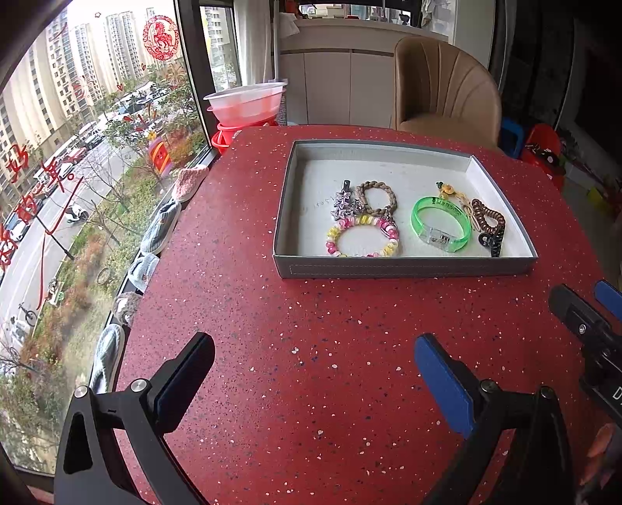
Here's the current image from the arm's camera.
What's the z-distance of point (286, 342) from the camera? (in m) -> 0.192 metres
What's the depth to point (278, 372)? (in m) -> 0.177 metres
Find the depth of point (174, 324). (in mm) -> 200 millimetres
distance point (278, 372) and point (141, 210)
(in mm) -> 915 millimetres
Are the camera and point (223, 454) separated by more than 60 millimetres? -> Yes
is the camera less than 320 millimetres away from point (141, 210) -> No
